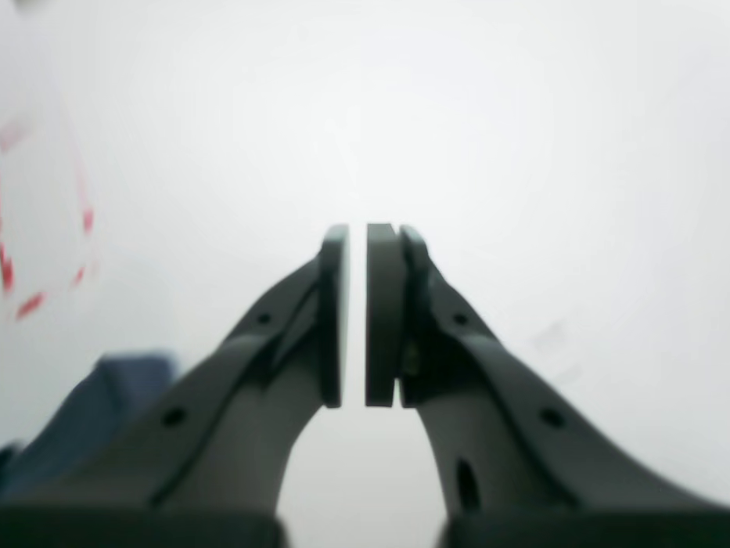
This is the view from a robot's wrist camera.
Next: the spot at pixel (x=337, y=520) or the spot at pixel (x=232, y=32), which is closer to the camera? spot at pixel (x=337, y=520)
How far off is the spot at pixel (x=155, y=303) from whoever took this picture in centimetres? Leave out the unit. 27.1
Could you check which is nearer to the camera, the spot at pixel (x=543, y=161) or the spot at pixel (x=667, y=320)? spot at pixel (x=667, y=320)
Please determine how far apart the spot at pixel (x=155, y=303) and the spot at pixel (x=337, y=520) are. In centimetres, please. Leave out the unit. 17.1
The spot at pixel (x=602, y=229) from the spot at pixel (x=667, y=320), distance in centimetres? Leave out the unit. 4.6
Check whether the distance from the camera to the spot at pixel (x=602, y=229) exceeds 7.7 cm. yes
